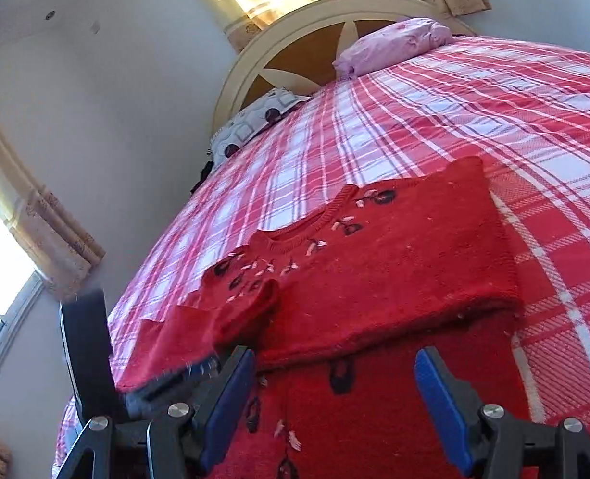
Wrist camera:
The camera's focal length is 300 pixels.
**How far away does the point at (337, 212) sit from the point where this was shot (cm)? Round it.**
about 34 cm

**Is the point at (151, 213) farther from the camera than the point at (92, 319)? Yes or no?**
yes

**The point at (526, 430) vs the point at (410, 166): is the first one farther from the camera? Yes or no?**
no

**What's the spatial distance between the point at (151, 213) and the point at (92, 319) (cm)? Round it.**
about 206 cm

